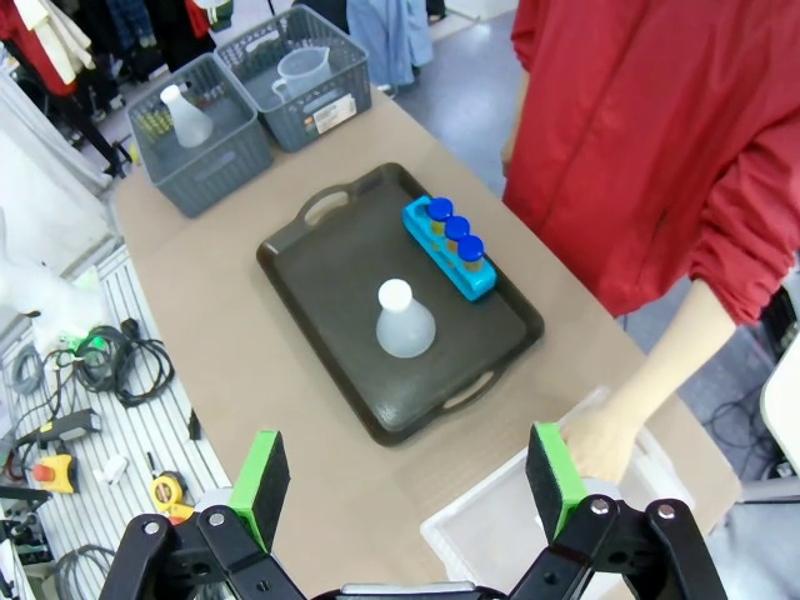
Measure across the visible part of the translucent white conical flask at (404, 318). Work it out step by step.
Real span ~ 7.1 cm
Edges: (379, 318), (433, 318)
Span in the image = 433 - 379 = 54 px
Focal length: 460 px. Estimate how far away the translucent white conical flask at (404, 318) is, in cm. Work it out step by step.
Depth = focal length * real span / span in the image = 460 * 7.1 / 54 = 60.5 cm
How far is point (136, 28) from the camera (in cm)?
128.3
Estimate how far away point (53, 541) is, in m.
0.709
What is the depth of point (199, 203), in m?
0.768
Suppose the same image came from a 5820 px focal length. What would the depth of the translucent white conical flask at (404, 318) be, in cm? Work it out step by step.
Depth = focal length * real span / span in the image = 5820 * 7.1 / 54 = 765.2 cm
